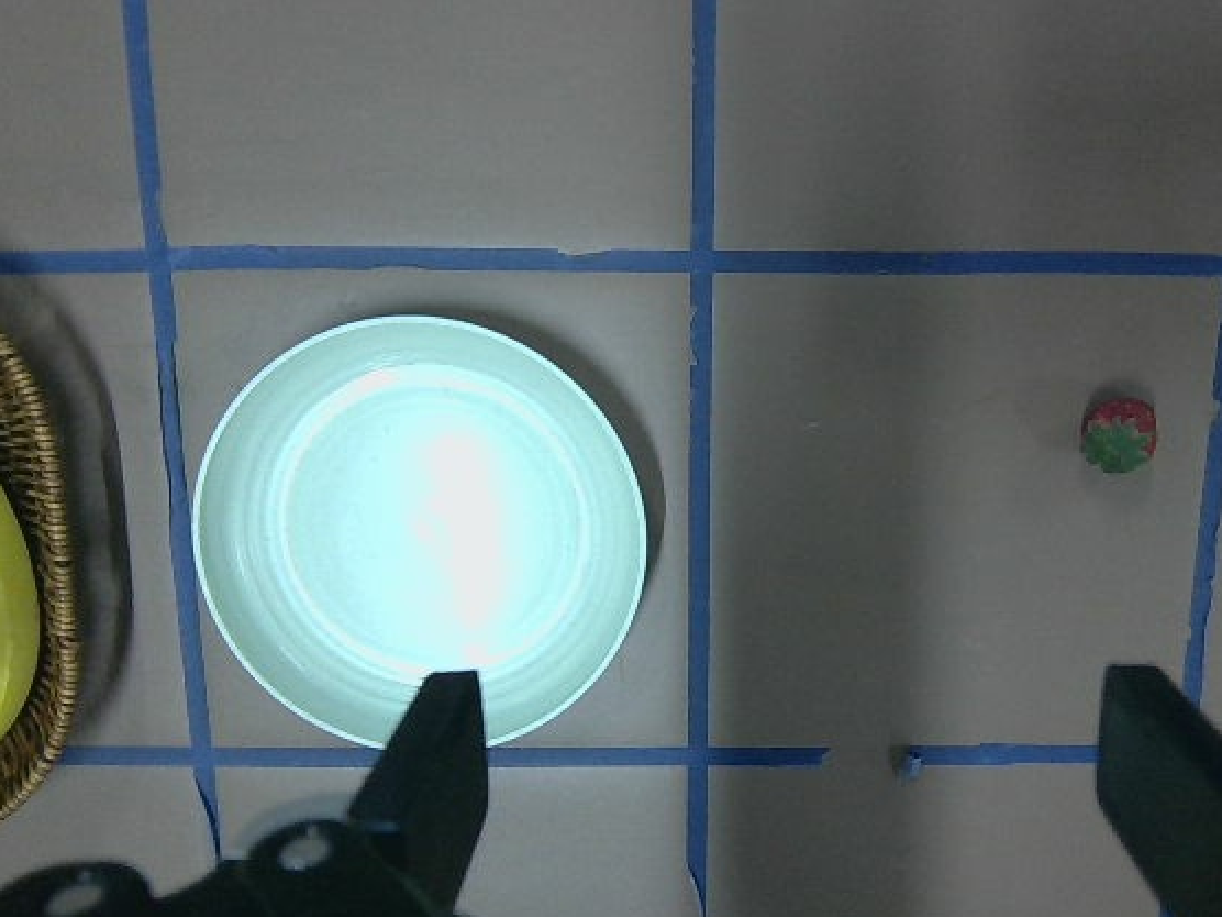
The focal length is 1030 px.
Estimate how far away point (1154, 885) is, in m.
0.13
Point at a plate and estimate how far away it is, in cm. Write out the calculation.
Location: (418, 506)
Endpoints: (194, 531), (645, 531)
Size in pixels = 645 - 194 = 451 px
Physical size: about 19.7 cm
Depth = focal length * physical size / size in pixels = 1030 * 19.7 / 451 = 45.0 cm
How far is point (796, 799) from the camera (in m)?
0.50
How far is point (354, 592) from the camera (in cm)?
47.1
